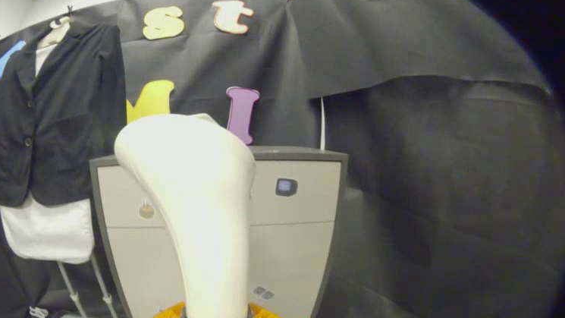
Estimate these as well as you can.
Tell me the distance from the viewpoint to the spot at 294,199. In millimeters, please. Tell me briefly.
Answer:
The range from the camera to the spot at 294,199 is 492 mm.
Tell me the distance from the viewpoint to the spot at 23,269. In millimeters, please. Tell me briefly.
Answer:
The range from the camera to the spot at 23,269 is 588 mm.
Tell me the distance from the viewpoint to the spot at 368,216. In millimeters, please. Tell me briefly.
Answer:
The range from the camera to the spot at 368,216 is 836 mm.
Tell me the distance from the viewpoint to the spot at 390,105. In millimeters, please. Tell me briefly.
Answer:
The range from the camera to the spot at 390,105 is 698 mm.
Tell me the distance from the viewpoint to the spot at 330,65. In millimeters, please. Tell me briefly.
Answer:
The range from the camera to the spot at 330,65 is 886 mm.
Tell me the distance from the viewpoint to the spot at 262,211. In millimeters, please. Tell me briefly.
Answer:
The range from the camera to the spot at 262,211 is 478 mm.
